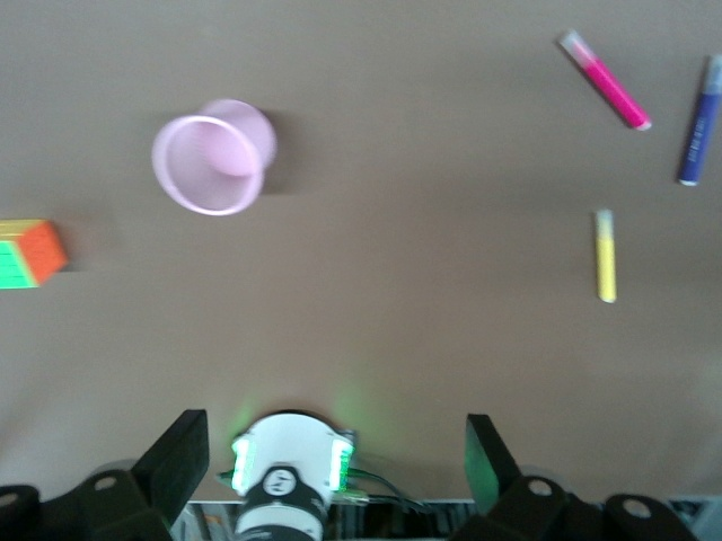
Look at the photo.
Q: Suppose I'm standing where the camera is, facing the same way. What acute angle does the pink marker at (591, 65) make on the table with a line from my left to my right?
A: 40°
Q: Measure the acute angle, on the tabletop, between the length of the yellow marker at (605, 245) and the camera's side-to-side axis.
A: 73°
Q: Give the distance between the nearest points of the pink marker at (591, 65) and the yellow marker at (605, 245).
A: 96 millimeters
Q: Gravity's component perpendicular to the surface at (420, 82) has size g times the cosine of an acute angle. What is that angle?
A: 0°
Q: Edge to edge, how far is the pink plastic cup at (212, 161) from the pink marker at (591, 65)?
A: 293 millimeters
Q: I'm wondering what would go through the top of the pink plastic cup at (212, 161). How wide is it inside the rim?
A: 84 millimeters
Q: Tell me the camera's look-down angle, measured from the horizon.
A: 60°
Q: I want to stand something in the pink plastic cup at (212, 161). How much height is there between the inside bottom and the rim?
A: 88 millimeters
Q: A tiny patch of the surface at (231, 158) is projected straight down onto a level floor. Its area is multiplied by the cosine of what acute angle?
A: 5°
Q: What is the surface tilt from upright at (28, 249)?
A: 2°
